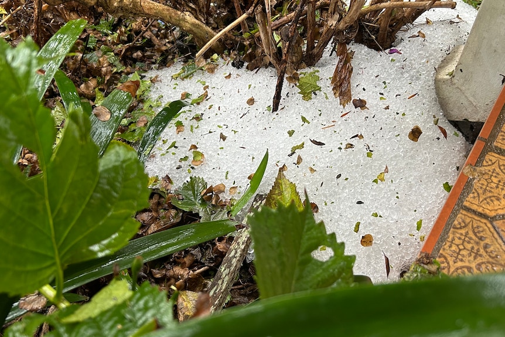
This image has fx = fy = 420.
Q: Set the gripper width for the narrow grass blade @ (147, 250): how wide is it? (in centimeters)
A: 2.2
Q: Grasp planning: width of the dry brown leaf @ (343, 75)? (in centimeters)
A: 2.3
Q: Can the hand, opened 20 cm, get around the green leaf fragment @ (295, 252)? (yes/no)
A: Yes
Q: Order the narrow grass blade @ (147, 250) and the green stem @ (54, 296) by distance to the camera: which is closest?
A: green stem
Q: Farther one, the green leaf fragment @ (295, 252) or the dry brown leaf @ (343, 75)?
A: dry brown leaf
